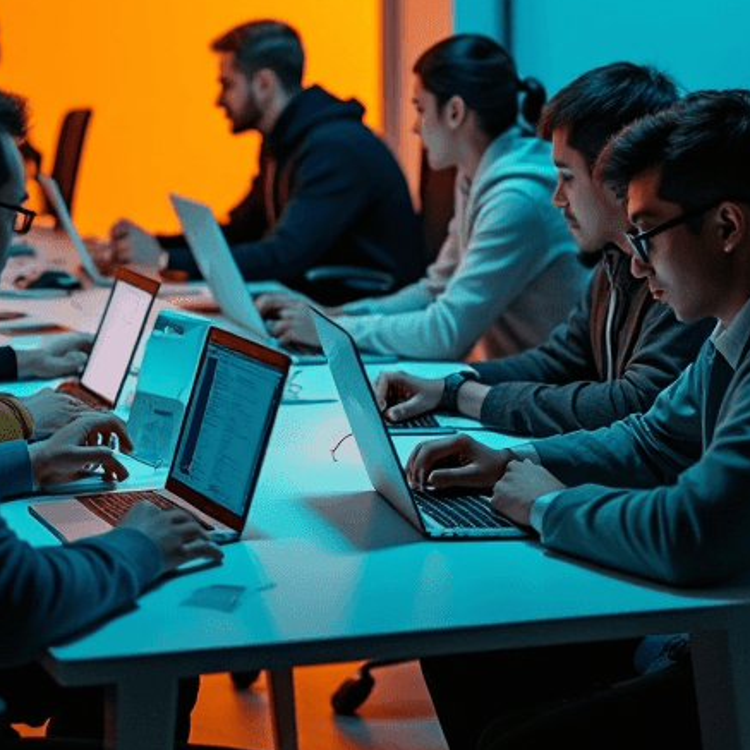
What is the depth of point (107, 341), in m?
3.309
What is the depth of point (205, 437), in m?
2.457
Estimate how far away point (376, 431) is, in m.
2.473
